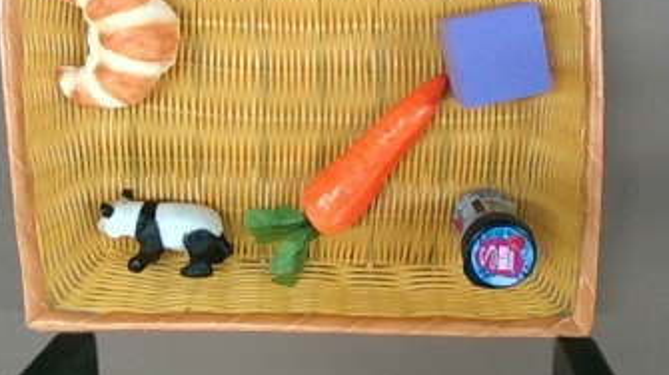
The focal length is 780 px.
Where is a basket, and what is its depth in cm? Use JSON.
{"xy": [308, 12], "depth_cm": 57.1}
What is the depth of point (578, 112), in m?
0.530
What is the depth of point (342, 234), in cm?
58.5
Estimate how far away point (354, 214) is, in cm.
55.6
